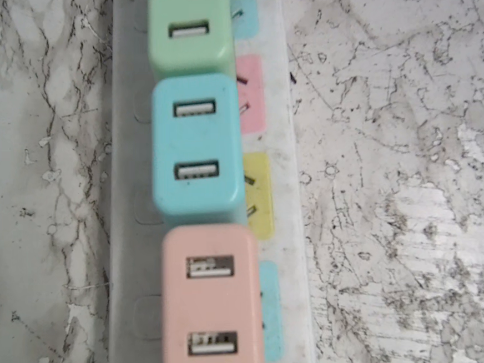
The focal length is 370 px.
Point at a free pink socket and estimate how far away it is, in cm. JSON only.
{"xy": [211, 286], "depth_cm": 9.3}
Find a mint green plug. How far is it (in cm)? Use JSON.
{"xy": [189, 4], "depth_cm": 11.1}
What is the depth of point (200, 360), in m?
0.09
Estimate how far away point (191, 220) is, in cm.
10.2
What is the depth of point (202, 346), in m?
0.09
